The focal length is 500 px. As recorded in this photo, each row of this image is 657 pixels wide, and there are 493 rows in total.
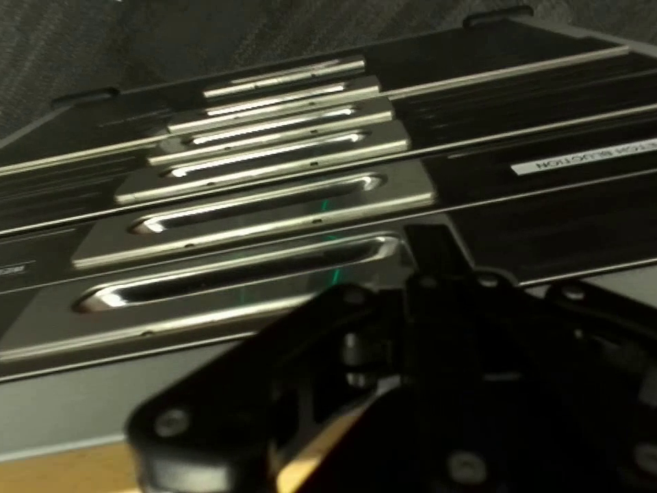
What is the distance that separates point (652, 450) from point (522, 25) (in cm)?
68.6

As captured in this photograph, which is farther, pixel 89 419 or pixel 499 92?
pixel 499 92

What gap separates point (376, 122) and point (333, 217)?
14.9 centimetres

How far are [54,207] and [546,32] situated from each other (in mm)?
538

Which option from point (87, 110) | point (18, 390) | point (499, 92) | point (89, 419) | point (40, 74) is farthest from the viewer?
point (40, 74)

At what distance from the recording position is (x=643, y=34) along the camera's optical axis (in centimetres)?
90.0

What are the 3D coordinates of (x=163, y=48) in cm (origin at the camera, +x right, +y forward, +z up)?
(-30.4, 94.9, 36.6)

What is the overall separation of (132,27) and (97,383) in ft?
2.980

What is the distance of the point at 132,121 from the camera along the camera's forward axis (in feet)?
1.844

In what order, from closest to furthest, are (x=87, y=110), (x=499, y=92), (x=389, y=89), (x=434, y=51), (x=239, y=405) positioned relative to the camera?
(x=239, y=405) < (x=499, y=92) < (x=389, y=89) < (x=434, y=51) < (x=87, y=110)

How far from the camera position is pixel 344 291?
0.122m

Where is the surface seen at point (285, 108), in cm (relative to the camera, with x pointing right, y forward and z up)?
(-3.9, 46.1, 12.6)

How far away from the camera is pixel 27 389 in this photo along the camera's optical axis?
0.644ft

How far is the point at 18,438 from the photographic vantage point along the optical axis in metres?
0.174

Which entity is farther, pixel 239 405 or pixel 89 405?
pixel 89 405

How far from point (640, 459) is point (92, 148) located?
0.508 m

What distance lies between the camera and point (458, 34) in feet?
2.215

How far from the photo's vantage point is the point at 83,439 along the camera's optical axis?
16.7 centimetres

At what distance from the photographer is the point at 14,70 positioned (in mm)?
981

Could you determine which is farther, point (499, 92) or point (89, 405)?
point (499, 92)

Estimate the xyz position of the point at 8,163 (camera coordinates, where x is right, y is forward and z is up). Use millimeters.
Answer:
(-301, 492, 78)

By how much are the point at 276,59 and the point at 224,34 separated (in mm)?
101

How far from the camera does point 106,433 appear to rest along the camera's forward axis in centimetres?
16.7
